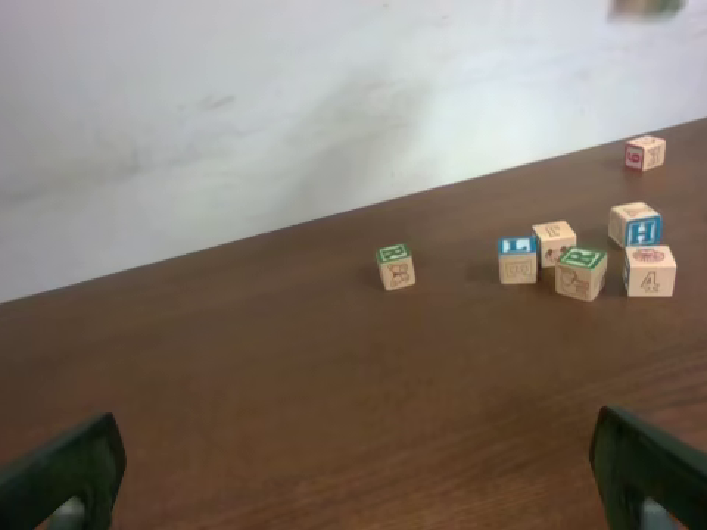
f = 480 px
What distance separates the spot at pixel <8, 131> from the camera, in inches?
The depth is 20.6 inches.
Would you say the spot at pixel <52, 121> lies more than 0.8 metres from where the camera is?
nope
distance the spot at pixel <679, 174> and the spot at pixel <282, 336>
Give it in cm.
47.5 centimetres
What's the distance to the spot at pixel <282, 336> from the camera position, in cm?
Maybe 42.7 centimetres.
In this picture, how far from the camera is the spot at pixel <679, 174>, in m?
Approximately 0.530 metres.
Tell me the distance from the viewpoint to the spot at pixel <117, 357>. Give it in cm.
Maybe 45.4 centimetres.
